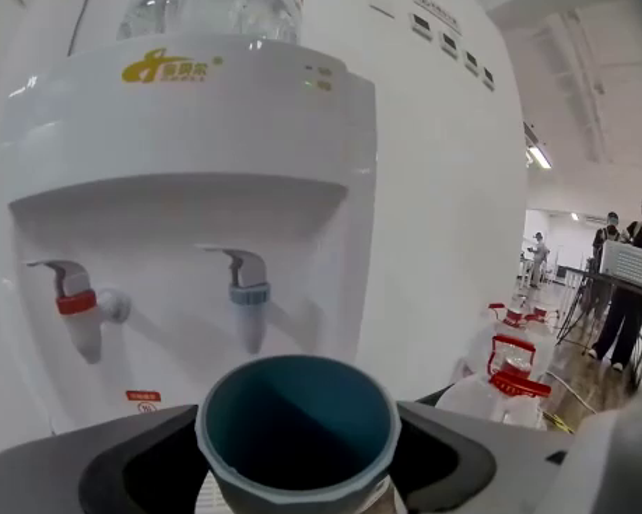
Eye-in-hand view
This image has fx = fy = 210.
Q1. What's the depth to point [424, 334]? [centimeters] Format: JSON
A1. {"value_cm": 64.4}

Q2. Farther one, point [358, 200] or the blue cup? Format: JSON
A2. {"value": "point [358, 200]"}

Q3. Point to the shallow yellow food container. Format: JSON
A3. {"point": null}

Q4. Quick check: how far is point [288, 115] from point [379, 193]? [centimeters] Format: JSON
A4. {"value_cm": 42.5}

